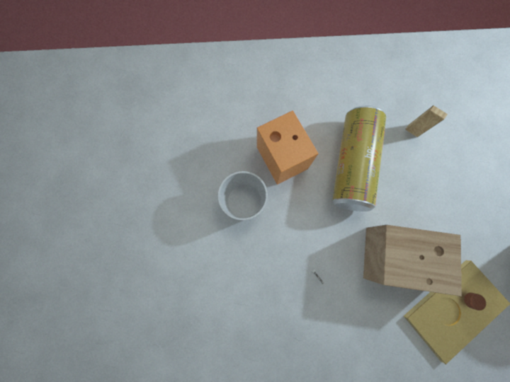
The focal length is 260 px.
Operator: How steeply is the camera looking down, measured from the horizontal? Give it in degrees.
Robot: 79 degrees
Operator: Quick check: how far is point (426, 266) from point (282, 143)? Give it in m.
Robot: 0.214 meters
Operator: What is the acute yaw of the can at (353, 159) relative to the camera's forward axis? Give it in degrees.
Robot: 14 degrees
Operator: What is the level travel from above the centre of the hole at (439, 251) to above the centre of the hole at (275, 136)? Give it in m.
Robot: 0.229 meters
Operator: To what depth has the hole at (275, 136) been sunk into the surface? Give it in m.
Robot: 0.010 meters
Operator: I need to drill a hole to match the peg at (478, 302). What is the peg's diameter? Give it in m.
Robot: 0.020 meters
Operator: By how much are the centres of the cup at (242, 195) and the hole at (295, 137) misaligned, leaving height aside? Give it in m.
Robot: 0.093 meters
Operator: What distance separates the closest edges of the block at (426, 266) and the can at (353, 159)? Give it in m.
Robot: 0.020 meters
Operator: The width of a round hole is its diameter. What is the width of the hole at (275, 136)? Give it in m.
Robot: 0.014 meters
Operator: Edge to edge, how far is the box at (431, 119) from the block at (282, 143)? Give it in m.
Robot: 0.158 meters
